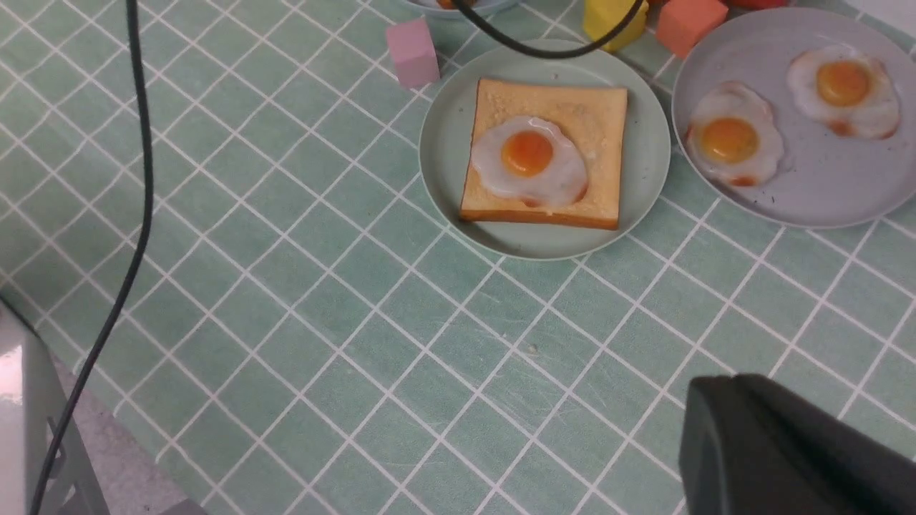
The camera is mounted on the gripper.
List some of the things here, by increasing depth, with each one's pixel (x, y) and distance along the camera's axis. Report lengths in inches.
1. gray plate: [823, 179]; 18.7 in
2. fried egg: [528, 159]; 18.7 in
3. fried egg: [732, 136]; 19.1 in
4. fried egg: [851, 92]; 19.2 in
5. toast slice: [593, 119]; 19.4 in
6. pink block: [411, 48]; 20.2 in
7. green plate: [446, 129]; 20.5 in

